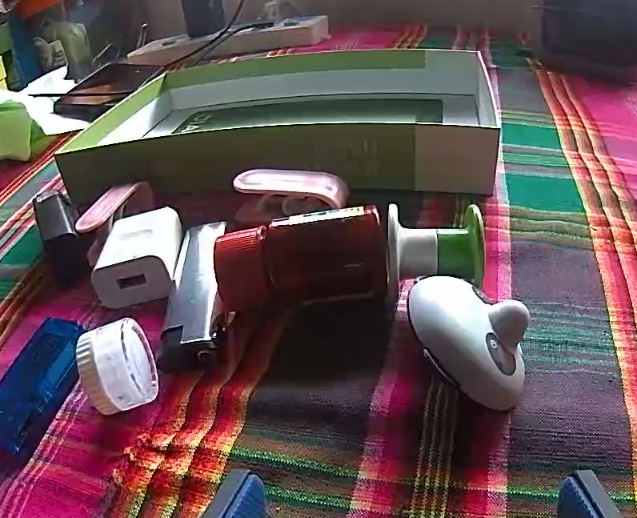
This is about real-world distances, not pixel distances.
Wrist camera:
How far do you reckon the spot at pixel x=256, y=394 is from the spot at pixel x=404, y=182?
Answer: 4.9 inches
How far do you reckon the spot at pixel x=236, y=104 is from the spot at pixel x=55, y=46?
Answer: 19.5 inches
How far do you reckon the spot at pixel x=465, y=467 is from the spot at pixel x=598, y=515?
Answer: 1.7 inches
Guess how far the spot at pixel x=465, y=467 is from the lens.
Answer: 4.5 inches
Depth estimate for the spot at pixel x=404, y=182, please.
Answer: 8.9 inches
